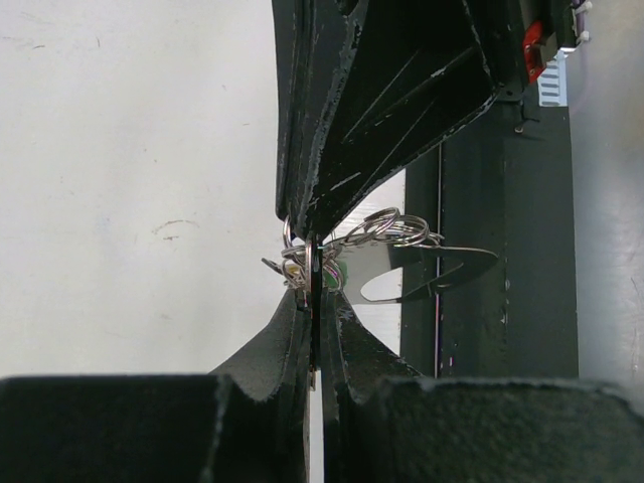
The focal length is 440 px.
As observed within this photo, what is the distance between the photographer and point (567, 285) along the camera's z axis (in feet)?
1.349

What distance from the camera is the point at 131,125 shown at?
461 mm

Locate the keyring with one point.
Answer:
[385, 227]

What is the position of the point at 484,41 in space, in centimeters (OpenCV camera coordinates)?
(4.7, -5.8, 12.6)

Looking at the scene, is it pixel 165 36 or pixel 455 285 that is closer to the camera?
pixel 455 285

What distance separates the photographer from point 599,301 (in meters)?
0.410

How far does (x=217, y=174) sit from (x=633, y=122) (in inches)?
16.98

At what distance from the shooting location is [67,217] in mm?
443

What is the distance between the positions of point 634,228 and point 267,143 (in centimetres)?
37.6

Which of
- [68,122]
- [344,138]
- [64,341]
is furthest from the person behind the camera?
[68,122]

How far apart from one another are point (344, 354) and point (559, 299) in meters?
0.392

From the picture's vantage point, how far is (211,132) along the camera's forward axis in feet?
1.497

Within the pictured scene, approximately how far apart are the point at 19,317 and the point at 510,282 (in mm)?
476

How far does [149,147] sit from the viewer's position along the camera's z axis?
456 millimetres

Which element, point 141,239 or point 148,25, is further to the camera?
point 148,25

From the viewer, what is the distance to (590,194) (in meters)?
0.430

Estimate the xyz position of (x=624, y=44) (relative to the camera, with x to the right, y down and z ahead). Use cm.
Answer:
(32.4, -21.1, 46.1)

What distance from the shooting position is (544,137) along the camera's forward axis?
1.435 feet
